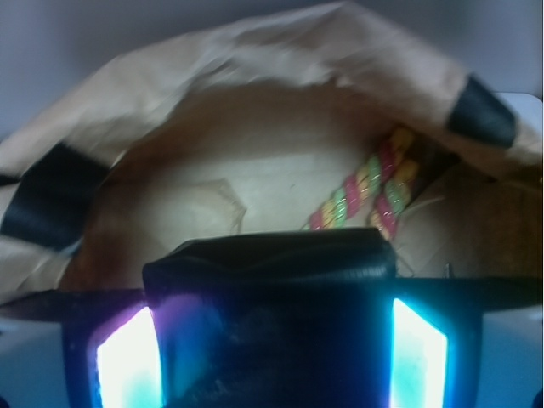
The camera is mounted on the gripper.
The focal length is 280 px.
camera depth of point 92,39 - 17.5cm
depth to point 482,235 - 17.4cm
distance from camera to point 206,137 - 17.6cm
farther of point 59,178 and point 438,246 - point 438,246
